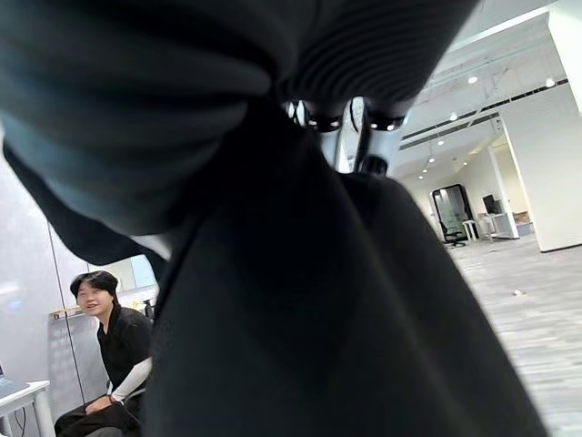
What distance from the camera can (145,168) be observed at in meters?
0.06

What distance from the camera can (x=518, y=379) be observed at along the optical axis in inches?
2.39

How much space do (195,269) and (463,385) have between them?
58mm

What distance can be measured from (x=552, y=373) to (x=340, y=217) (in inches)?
81.63

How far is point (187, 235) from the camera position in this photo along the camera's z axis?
6.7cm

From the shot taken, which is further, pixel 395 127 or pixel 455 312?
pixel 395 127

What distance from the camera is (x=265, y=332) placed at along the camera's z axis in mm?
55

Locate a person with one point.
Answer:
(109, 355)

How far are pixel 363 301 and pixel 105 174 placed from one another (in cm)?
6.1

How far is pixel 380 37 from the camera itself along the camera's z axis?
65 mm

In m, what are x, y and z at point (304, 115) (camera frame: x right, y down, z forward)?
(0.009, -0.039, 0.095)

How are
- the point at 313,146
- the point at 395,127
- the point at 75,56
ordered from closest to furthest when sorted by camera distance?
the point at 75,56, the point at 313,146, the point at 395,127

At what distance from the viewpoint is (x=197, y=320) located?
5.9 cm

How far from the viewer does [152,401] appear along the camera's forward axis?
6.2 centimetres

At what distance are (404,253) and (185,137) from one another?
0.06 meters

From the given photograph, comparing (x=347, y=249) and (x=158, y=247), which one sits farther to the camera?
(x=158, y=247)

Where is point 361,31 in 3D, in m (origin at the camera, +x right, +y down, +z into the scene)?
(0.018, -0.044, 0.063)

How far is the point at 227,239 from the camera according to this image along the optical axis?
0.06 meters
